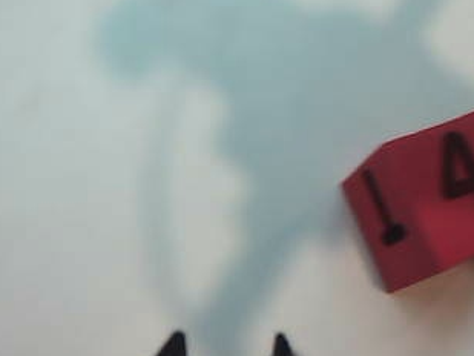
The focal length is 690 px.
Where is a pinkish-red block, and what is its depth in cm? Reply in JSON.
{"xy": [439, 195], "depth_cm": 25.9}
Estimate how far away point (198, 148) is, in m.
0.29
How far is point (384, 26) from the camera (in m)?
0.35
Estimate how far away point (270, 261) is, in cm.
28.2
